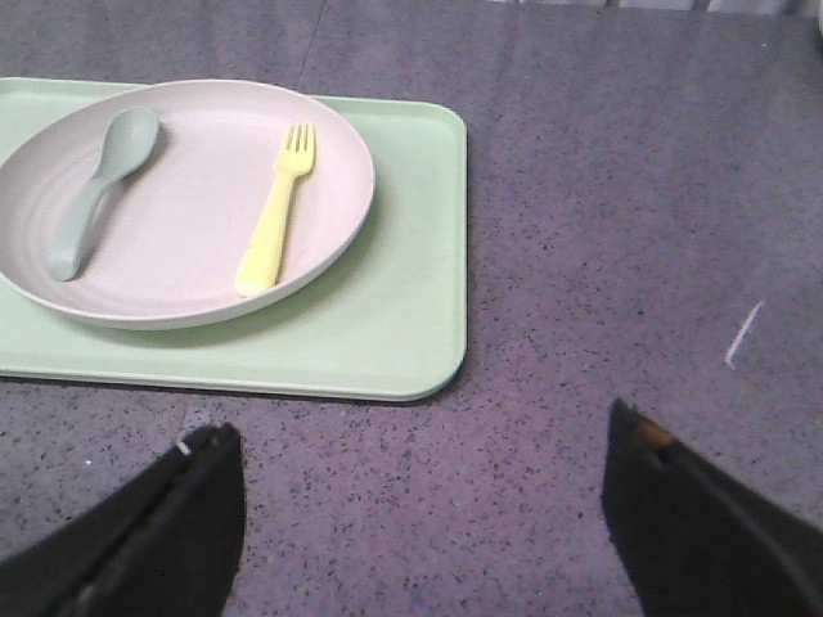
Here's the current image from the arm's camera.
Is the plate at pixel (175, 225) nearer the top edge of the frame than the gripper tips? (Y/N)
Y

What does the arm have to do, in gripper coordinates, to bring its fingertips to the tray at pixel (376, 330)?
21 mm left / 66 mm down / 211 mm forward

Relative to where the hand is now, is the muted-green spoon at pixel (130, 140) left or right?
left

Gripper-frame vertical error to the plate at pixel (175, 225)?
27 mm down

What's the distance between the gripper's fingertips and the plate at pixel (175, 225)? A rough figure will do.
318 mm

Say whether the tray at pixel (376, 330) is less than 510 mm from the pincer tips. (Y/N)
Y

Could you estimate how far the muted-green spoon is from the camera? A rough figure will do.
442 mm

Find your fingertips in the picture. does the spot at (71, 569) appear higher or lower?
lower

